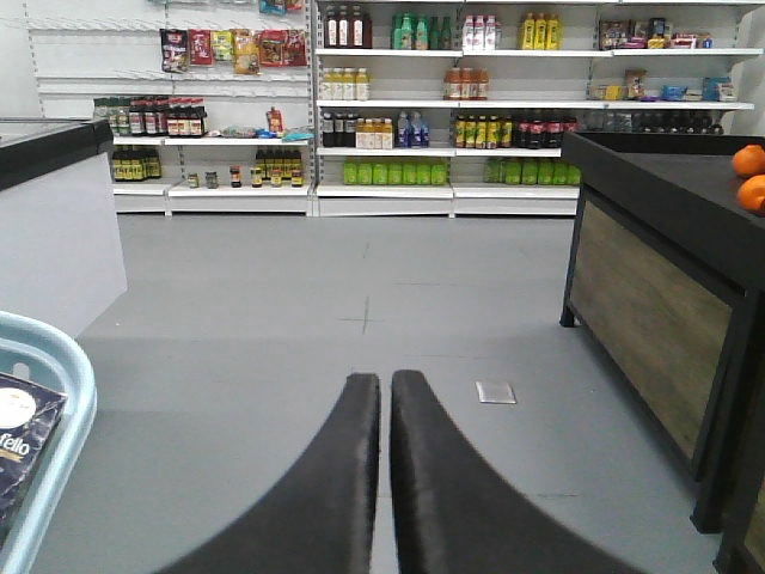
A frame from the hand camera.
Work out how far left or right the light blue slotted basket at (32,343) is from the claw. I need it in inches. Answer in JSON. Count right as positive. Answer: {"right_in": -7.4}
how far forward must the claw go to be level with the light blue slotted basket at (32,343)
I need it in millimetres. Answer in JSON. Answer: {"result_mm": 190}
